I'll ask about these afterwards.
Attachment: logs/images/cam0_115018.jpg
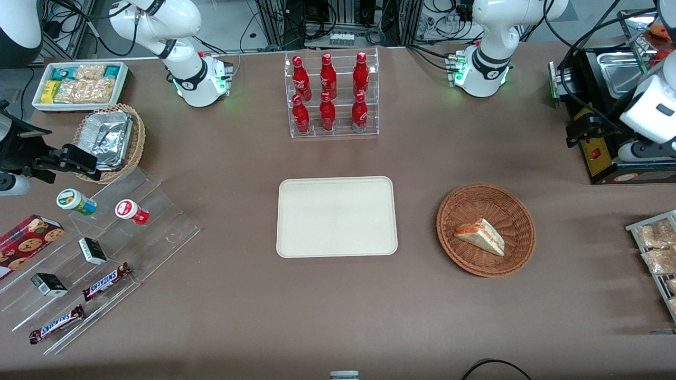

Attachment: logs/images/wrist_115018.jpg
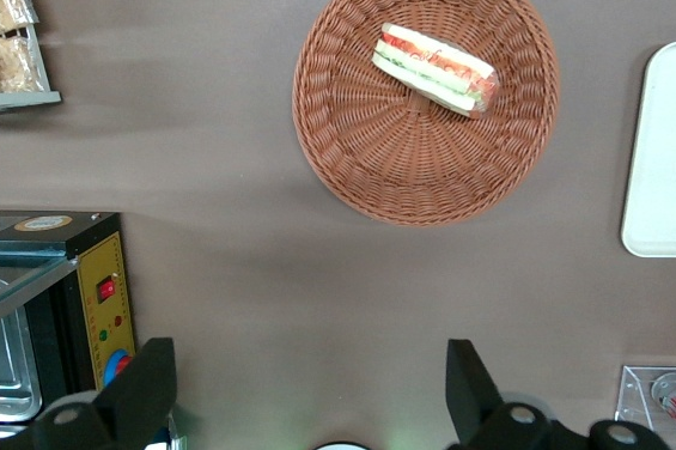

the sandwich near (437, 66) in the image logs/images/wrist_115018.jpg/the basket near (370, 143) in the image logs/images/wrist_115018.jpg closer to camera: The sandwich
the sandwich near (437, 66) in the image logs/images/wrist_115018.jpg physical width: 5.2 cm
